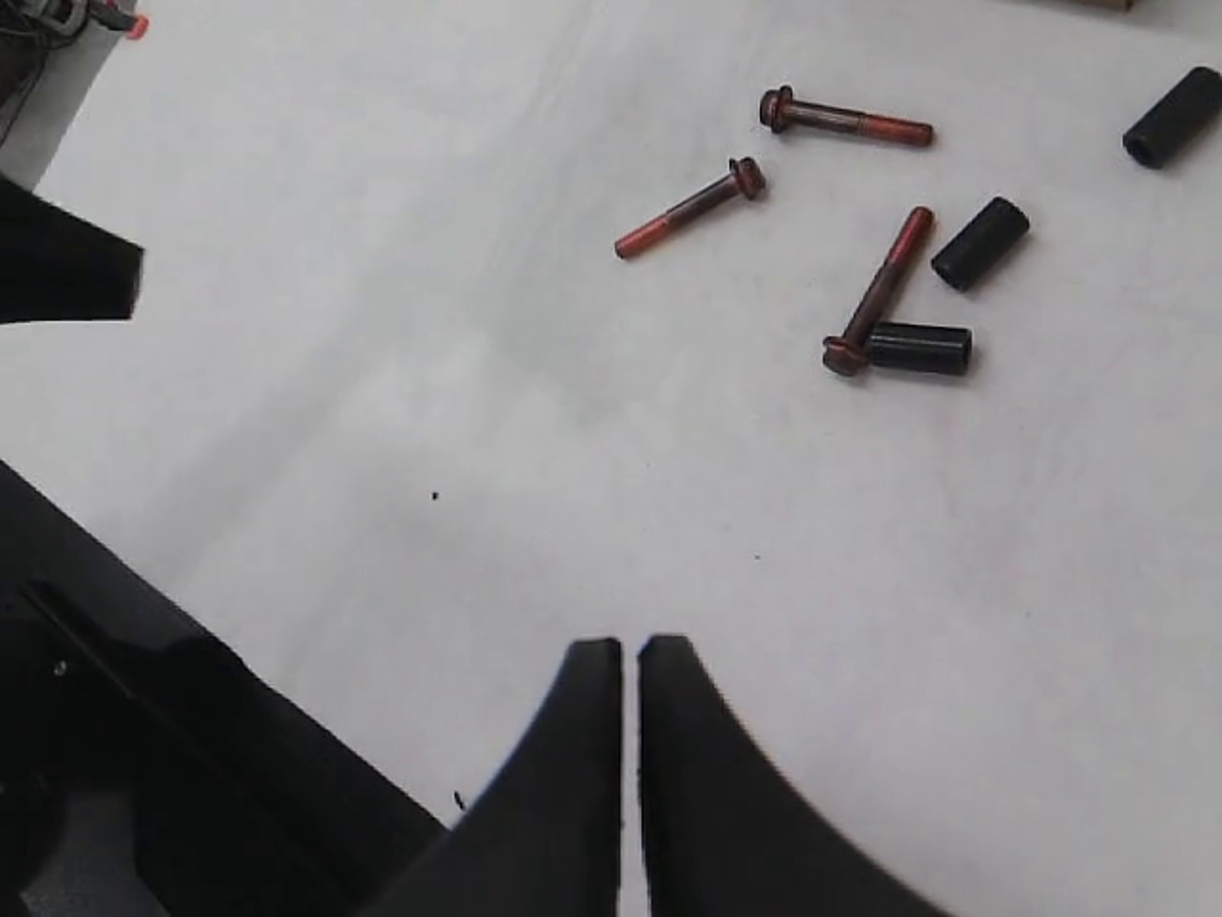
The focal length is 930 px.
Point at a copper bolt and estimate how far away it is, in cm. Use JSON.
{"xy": [745, 180], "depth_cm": 41.0}
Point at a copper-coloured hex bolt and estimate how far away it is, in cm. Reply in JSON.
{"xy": [846, 358], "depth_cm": 36.6}
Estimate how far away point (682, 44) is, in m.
0.46
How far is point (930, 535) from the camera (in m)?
0.35
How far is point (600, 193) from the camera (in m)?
0.46
